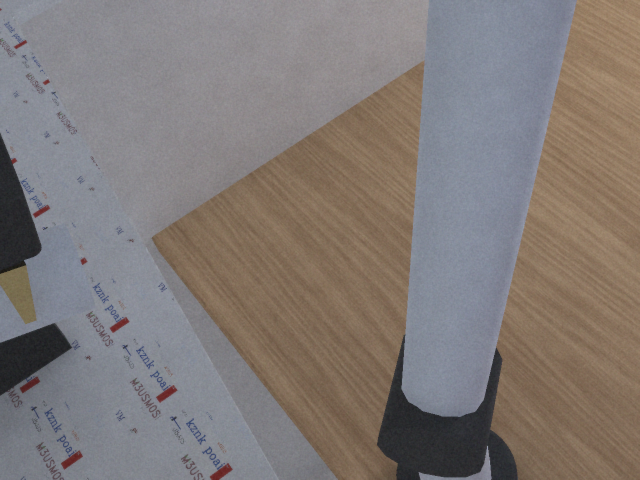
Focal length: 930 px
In this image, the depth of the spot at pixel (437, 309) is roughly 0.534 m.
Between the spot at pixel (491, 457) and the spot at pixel (487, 337), the lens is nearest to the spot at pixel (487, 337).
The depth of the spot at pixel (10, 408) is 1.856 m.
The distance between the camera and the spot at pixel (436, 401) comes out to 0.625 m.
The spot at pixel (594, 48) is at a depth of 1.112 m.
In this image, the depth of the spot at pixel (19, 79) is roughly 2.515 m.
